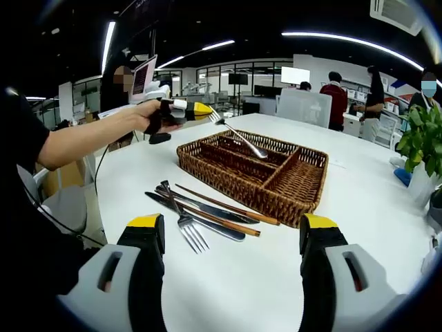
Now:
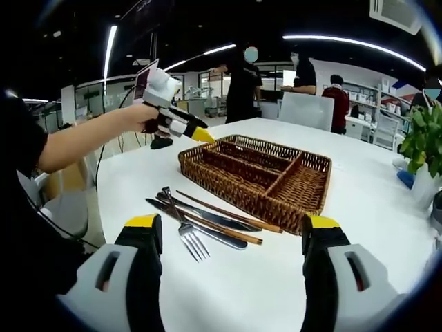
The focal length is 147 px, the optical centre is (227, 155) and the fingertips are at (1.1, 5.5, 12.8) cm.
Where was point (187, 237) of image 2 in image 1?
[186, 229]
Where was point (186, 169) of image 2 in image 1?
[184, 163]
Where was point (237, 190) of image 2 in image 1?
[235, 183]
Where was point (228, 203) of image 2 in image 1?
[226, 195]
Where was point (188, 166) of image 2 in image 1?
[186, 160]
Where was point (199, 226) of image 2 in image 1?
[198, 218]
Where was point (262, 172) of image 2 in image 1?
[260, 166]
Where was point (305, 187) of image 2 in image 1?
[302, 181]
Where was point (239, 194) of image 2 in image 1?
[237, 187]
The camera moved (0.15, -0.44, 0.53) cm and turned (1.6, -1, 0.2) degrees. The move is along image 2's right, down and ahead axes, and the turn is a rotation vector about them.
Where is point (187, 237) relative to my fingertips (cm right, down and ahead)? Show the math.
Same point in image 1: (186, 229)
Lens distortion: too large to triangulate
Estimated depth ≈ 19.8 cm
Right of the camera ≈ -6.4 cm
Down from the camera ≈ 12.8 cm
From the fingertips = (right, down, depth) − fingertips = (-6.4, 12.8, 19.8) − (1.1, 5.5, 12.8) = (-7.5, 7.3, 7.0) cm
Between the fingers? no
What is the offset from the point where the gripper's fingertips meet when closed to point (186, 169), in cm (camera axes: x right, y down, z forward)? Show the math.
Same point in image 1: (184, 163)
Lens distortion: small
Without the rotation = (184, 163) rotated by (-1.6, 1, -0.2) degrees = (187, 167)
Shift in y = 167 − 169 = -2 px, too small to triangulate
Estimated depth ≈ 36.8 cm
Right of the camera ≈ -10.8 cm
Down from the camera ≈ 3.7 cm
From the fingertips = (right, down, depth) − fingertips = (-10.8, 3.7, 36.8) − (1.1, 5.5, 12.8) = (-11.9, -1.8, 24.0) cm
Between the fingers? no
